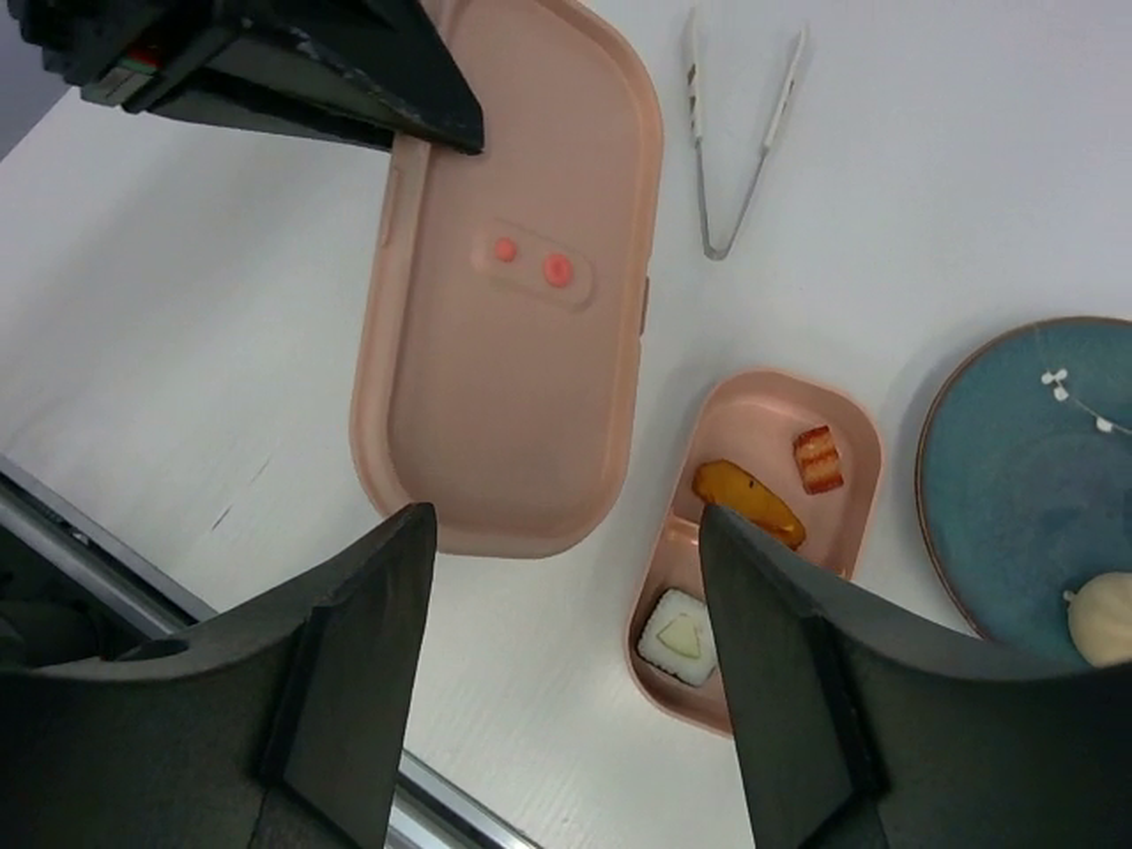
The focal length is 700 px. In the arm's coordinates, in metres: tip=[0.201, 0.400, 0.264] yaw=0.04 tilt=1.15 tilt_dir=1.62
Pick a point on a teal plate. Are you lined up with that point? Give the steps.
Teal plate: pixel (1023, 478)
Spot straight below the gripper: (585, 590)
Error right in the image ≈ 0.253 m
Error up in the image ≈ 0.058 m
Image right, in the arm's axes = (cos(yaw), sin(yaw)) = (cos(0.04), sin(0.04)) = (0.999, 0.040)
Image up, in the arm's axes = (-sin(yaw), cos(yaw)) = (-0.040, 0.999)
Move = error right × image right + error up × image up = 0.253 × (0.999, 0.040) + 0.058 × (-0.040, 0.999) = (0.250, 0.068) m
New position = tip + move = (0.201, 0.400) + (0.250, 0.068) = (0.451, 0.468) m
Length of the move = √(0.250² + 0.068²) = 0.259 m
Lined up (within 0.02 m)? 0.259 ≥ 0.02, so no
